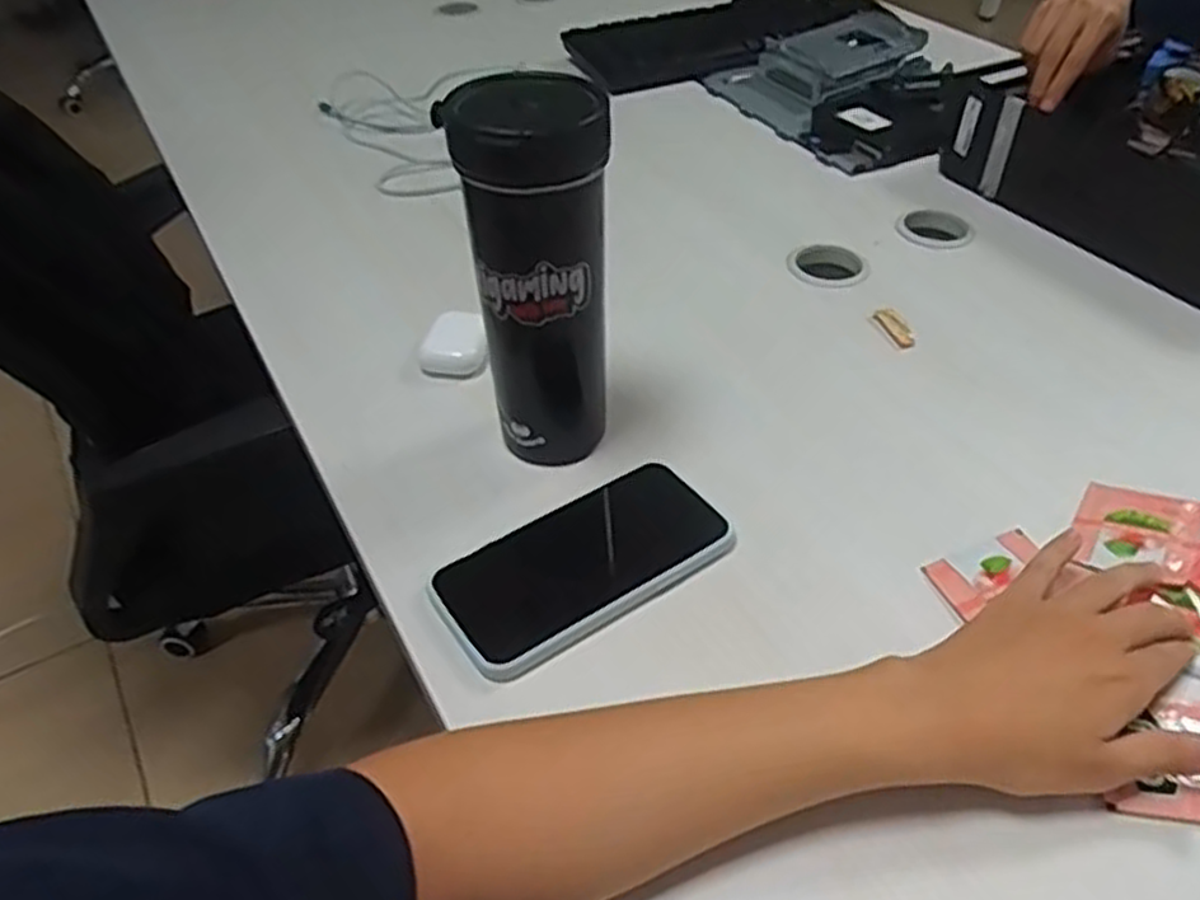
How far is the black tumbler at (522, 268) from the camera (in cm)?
50.7
